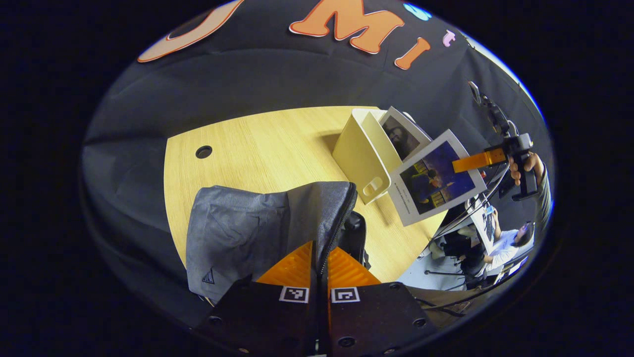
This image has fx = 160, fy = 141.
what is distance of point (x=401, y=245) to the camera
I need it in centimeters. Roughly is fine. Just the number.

41

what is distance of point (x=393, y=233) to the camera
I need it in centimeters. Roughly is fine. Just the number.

42

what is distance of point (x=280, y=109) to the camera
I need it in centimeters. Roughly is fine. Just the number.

56

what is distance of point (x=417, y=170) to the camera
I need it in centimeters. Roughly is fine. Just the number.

31

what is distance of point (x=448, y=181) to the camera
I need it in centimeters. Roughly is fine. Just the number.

25

